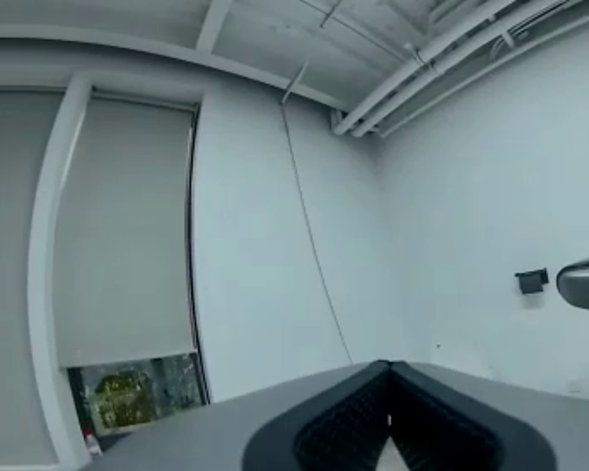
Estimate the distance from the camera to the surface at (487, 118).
4.3ft.
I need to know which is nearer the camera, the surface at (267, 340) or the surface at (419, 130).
The surface at (267, 340).
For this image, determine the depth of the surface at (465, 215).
4.9ft.
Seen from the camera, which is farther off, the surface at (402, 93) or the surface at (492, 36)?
The surface at (402, 93).
